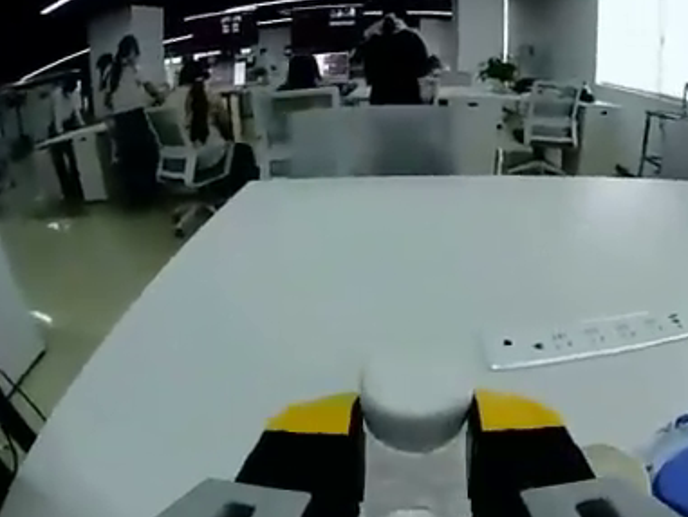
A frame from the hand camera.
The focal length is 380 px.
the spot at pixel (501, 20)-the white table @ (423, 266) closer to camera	the white table @ (423, 266)
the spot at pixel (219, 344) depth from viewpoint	40.5cm
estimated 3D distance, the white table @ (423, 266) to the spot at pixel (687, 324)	36.6cm
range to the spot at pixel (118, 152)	296.1cm
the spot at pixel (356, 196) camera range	77.7cm
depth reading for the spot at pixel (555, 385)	30.0cm
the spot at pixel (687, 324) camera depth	31.6cm
